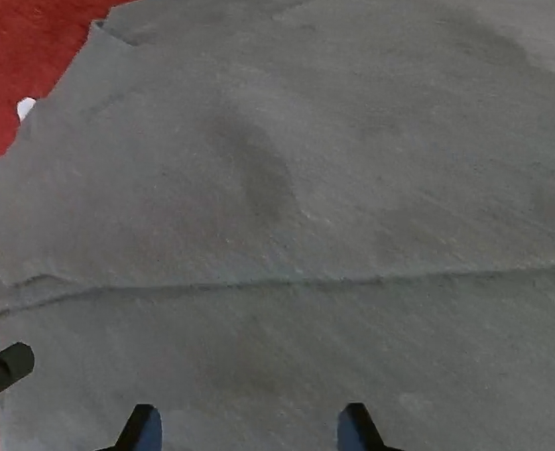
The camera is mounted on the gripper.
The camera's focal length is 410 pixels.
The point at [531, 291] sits 13 cm from the camera.
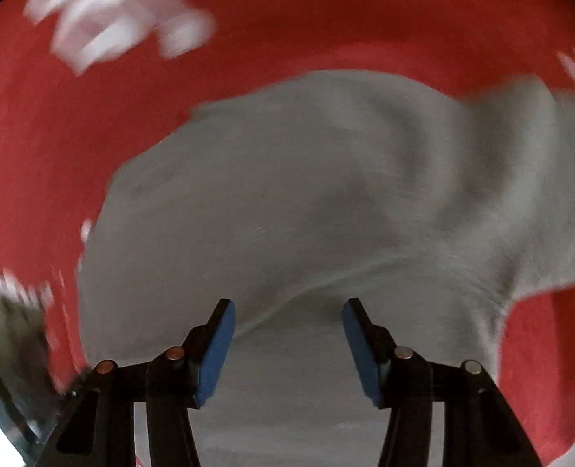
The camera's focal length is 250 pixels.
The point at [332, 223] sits 15 cm from the camera.
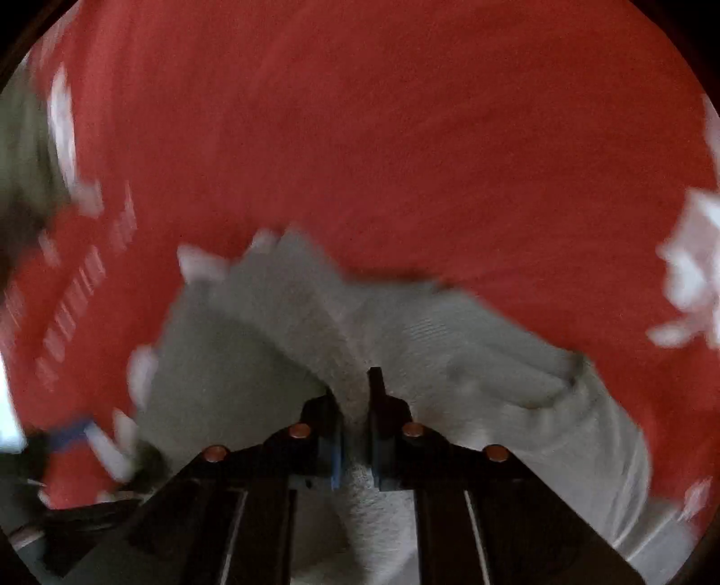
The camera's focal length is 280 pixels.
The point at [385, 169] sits 15 cm from the camera.
